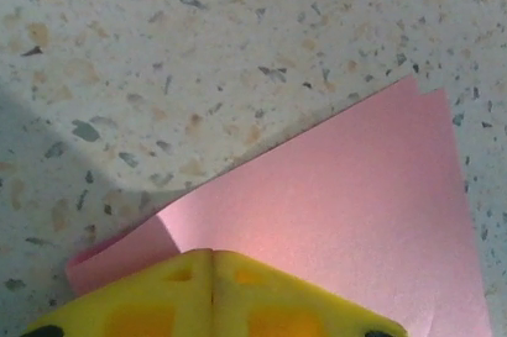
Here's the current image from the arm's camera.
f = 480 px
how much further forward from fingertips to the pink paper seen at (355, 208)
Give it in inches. 0.9 inches
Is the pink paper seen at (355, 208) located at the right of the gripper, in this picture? yes
